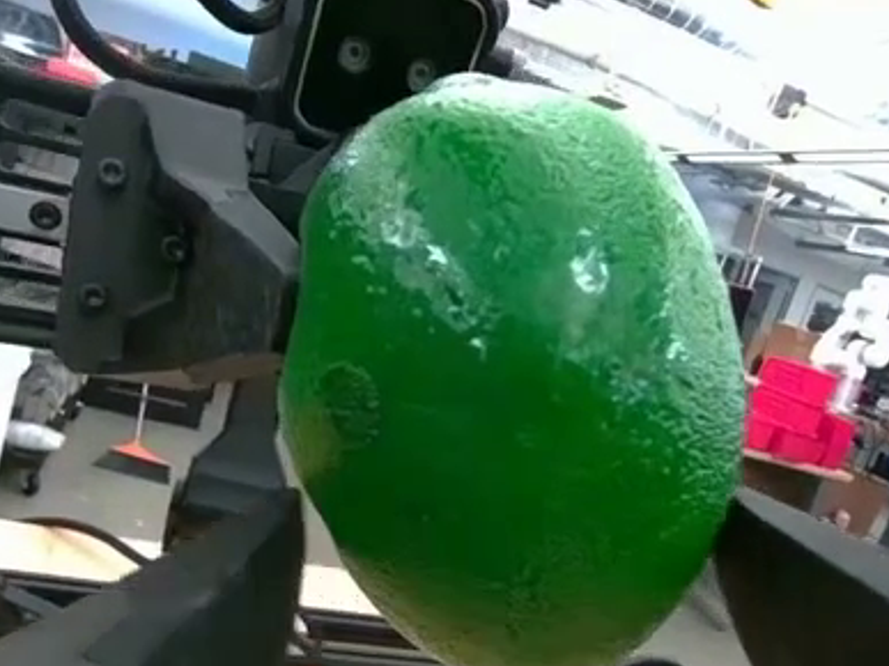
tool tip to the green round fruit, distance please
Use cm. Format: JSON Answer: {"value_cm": 3.4}
